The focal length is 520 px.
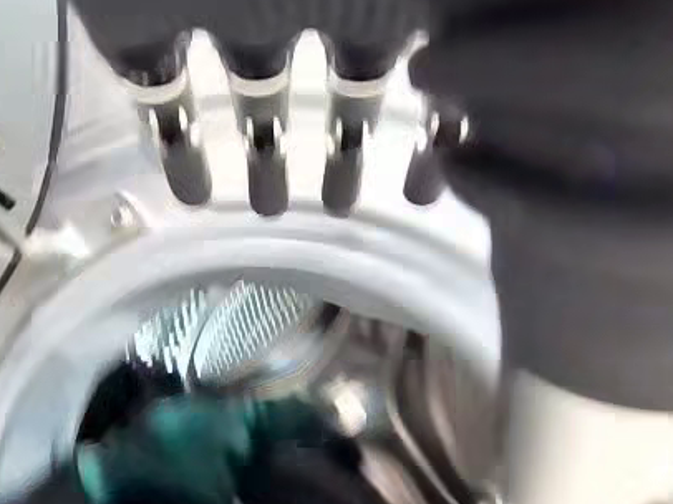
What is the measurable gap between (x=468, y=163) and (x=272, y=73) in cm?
4.7

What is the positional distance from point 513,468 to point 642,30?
0.085m

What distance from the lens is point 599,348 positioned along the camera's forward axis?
7.5cm

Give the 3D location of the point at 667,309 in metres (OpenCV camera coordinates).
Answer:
(0.039, 0.007, 0.064)

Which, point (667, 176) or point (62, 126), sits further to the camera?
point (62, 126)

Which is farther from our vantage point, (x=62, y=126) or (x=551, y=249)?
(x=62, y=126)

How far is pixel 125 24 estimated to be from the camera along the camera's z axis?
0.264 feet

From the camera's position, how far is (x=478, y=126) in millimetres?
68

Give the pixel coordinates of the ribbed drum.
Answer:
(222, 329)

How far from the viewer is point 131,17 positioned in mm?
79

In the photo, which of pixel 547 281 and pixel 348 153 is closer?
pixel 547 281

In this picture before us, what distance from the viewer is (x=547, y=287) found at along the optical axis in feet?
0.245

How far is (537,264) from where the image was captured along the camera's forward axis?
7.3cm

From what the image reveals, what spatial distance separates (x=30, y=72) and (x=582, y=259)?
19.5 centimetres

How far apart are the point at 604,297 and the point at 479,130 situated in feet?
0.087

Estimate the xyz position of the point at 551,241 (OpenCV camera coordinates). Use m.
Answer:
(0.027, -0.001, 0.069)

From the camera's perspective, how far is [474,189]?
7.6 cm

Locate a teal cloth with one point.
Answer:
(173, 445)

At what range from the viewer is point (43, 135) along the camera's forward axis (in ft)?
0.645
